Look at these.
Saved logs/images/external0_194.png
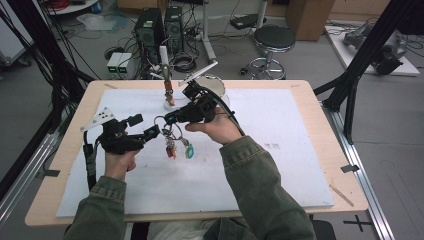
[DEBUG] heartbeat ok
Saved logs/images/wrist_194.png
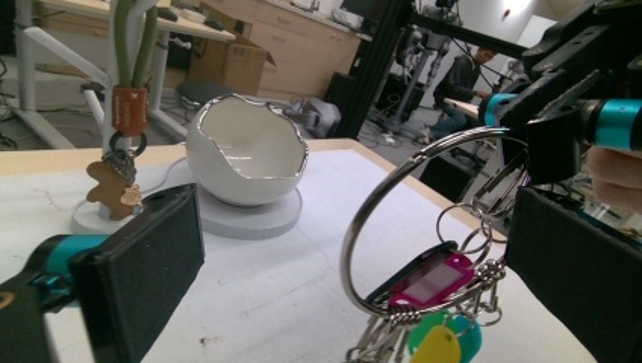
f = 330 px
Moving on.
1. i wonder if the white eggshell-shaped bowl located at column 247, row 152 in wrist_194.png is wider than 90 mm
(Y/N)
Y
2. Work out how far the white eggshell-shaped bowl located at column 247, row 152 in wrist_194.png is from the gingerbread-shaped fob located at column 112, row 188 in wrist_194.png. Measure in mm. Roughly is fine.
179 mm
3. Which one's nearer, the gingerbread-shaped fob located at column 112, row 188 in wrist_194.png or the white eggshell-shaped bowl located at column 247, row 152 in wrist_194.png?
The gingerbread-shaped fob
